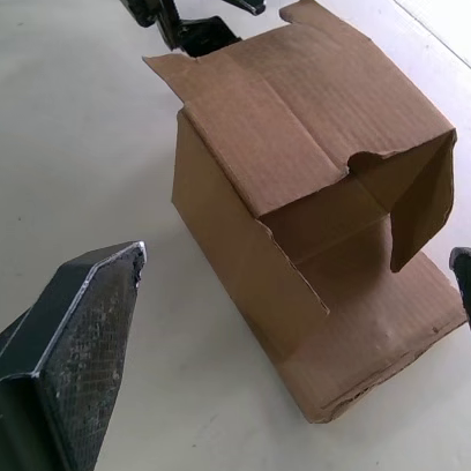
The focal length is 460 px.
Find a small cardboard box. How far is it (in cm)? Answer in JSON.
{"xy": [312, 187], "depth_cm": 17.0}
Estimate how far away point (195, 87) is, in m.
0.193
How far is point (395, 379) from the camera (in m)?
0.201
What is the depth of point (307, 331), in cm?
17.2
